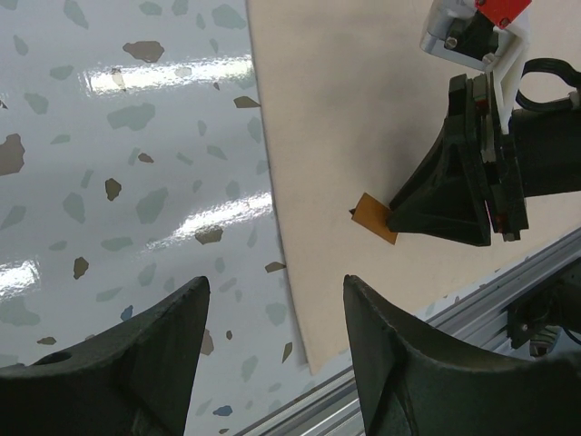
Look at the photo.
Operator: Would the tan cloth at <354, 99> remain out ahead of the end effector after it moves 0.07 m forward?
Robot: Yes
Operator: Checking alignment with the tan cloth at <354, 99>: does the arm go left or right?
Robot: right
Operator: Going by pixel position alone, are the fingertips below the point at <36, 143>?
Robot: Yes
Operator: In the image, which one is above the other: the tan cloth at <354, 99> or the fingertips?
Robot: The tan cloth at <354, 99>
